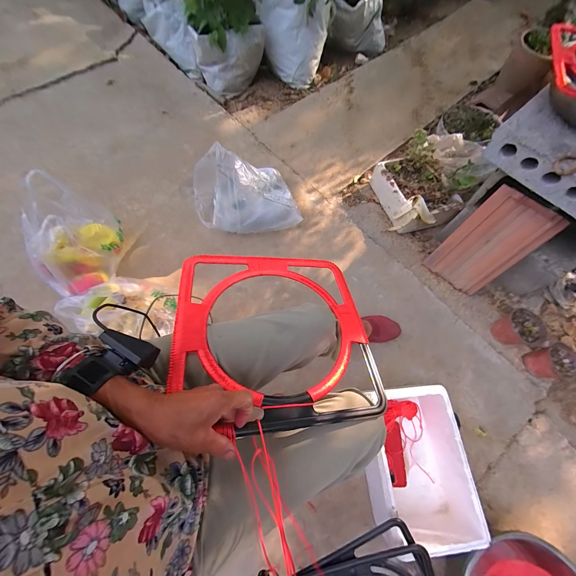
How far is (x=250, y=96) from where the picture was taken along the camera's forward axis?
131.7 cm

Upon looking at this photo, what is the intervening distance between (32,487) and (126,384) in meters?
0.125

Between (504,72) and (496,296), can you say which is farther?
(504,72)

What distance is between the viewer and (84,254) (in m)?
0.800

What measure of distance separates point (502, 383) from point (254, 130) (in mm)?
1447

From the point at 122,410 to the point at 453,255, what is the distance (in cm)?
104.3

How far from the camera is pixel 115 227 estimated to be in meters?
0.891

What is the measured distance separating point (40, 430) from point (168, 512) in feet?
0.530

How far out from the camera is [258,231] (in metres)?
0.949

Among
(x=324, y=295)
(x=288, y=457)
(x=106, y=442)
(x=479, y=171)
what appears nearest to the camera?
(x=106, y=442)

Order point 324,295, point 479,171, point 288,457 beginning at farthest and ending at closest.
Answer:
point 479,171
point 324,295
point 288,457

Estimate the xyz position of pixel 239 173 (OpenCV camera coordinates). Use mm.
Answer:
(-154, -361, 797)

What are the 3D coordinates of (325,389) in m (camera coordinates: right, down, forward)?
(0.058, 0.158, 0.395)

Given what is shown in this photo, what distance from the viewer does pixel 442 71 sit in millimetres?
1434

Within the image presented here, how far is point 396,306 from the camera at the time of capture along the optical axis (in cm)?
89.5

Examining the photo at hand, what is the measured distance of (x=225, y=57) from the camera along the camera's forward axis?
120.0cm

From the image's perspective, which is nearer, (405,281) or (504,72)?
(405,281)

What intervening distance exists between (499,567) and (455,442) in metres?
0.347

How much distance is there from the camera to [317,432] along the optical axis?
1.237ft

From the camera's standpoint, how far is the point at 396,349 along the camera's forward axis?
846 mm

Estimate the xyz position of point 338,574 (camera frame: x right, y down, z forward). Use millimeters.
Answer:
(107, 604, 534)

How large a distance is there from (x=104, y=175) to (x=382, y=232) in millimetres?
1257

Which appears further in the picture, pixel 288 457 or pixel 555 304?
pixel 555 304
